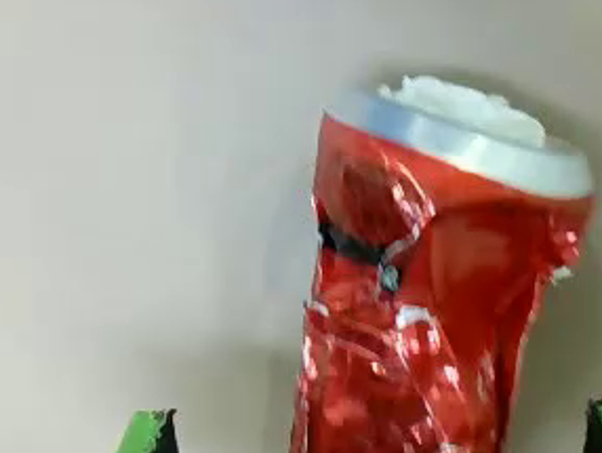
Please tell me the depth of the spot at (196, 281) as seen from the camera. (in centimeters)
Its depth is about 18.0 centimeters.

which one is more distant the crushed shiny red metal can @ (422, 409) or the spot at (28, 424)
That's the spot at (28, 424).

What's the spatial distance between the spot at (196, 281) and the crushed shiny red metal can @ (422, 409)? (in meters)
They're about 0.068 meters apart.

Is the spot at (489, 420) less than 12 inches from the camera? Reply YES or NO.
YES

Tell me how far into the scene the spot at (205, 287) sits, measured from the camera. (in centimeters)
Maybe 18.0 centimeters.

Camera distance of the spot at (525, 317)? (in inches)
I'd estimate 5.4 inches.

